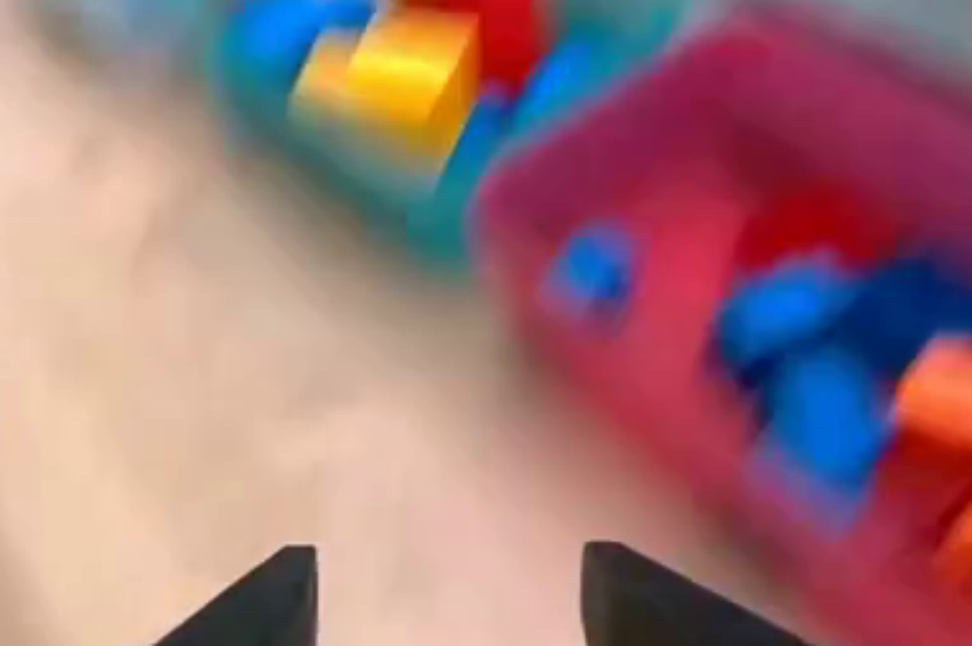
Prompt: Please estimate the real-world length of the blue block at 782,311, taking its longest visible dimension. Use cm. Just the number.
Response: 5

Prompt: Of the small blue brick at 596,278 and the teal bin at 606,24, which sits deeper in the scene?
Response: teal bin

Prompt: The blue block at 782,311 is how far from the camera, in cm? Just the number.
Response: 25

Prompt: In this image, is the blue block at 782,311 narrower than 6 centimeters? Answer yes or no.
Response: Yes.

